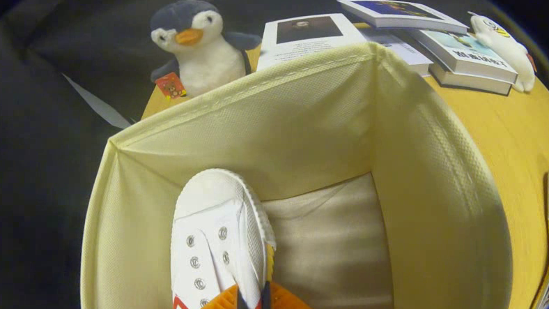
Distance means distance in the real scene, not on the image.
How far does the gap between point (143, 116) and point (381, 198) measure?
52.6 centimetres

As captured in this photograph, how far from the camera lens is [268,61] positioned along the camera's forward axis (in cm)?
30.1

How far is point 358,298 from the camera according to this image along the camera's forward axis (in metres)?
0.179

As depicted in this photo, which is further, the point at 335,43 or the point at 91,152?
the point at 91,152

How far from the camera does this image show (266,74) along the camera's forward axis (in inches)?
4.47

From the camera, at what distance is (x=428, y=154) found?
9.4 cm

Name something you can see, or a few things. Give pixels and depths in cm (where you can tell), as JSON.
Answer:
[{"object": "cream fabric storage box", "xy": [428, 216]}, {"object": "plush penguin", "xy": [195, 49], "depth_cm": 28.2}, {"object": "small white toy", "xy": [505, 49]}, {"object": "white sneaker", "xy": [216, 230]}]

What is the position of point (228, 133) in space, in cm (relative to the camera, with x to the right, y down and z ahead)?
(-2.9, -1.6, 14.5)

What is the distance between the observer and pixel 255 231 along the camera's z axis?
125 millimetres

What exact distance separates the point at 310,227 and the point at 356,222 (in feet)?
0.168

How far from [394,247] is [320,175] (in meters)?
0.106

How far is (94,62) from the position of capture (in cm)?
54.5

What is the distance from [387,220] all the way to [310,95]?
0.498ft

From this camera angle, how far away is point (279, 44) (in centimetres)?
33.0

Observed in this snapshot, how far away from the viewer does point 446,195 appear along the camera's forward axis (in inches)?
3.18

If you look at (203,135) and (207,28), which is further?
(207,28)

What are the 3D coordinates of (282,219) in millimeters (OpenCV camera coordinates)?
(10, 84, 250)

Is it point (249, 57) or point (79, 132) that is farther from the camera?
point (79, 132)
